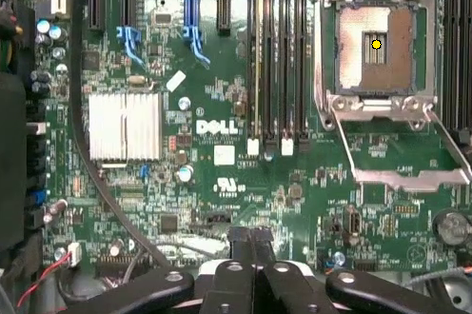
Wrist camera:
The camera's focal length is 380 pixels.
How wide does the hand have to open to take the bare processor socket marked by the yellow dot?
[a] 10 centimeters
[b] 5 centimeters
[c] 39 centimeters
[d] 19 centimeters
b
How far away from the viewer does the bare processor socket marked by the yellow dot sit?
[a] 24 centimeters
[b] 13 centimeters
a
